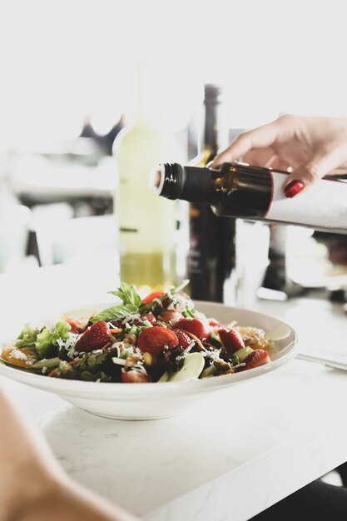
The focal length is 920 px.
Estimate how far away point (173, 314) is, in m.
0.920
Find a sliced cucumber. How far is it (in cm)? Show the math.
Location: (189, 368)
Endpoints: (169, 381), (203, 357)
Span in pixels = sqrt((203 - 169)**2 + (381 - 357)**2) = 42 px
True span ~ 3.7 cm
Depth = focal length * true span / span in pixels = 920 * 3.7 / 42 = 81.0 cm
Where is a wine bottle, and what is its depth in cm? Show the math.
Location: (140, 198)
Endpoints: (140, 60), (148, 288)
Span in pixels = sqrt((148 - 140)**2 + (288 - 60)**2) = 228 px
True span ~ 29.7 cm
Depth = focal length * true span / span in pixels = 920 * 29.7 / 228 = 119.8 cm
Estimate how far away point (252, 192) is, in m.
0.982
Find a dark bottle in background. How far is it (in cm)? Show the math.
Location: (204, 220)
Endpoints: (209, 300), (210, 85)
Span in pixels = sqrt((210 - 209)**2 + (300 - 85)**2) = 215 px
True span ~ 26.6 cm
Depth = focal length * true span / span in pixels = 920 * 26.6 / 215 = 113.8 cm
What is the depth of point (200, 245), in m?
1.136
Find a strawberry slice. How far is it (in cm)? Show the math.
Location: (93, 337)
Endpoints: (76, 350), (107, 325)
Span in pixels = sqrt((107 - 76)**2 + (350 - 325)**2) = 40 px
True span ~ 3.7 cm
Depth = focal length * true span / span in pixels = 920 * 3.7 / 40 = 85.1 cm
